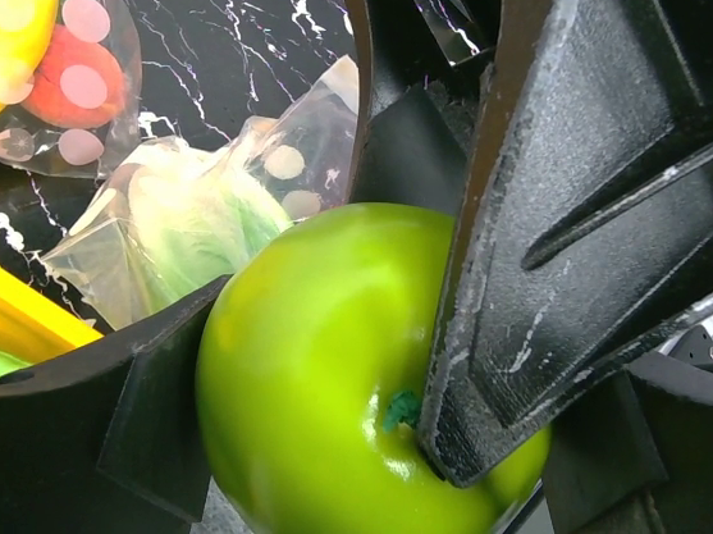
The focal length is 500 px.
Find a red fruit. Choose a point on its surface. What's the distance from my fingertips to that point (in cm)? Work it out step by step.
Where the fingertips would meet: pixel (378, 296), depth ~ 14.9 cm
Red fruit: pixel (77, 92), depth ~ 30.2 cm
Ahead = object depth - fingertip depth = 30.2 - 14.9 = 15.3 cm
Right of the fingertips ~ -18.6 cm
Down from the fingertips ~ -10.4 cm
Total distance = sqrt(ahead**2 + right**2 + down**2) = sqrt(15.3**2 + (-18.6)**2 + (-10.4)**2) = 26.2 cm
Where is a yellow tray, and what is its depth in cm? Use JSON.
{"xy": [17, 332], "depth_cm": 29.5}
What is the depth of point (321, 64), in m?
0.47
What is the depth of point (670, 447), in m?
0.07
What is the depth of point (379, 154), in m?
0.14
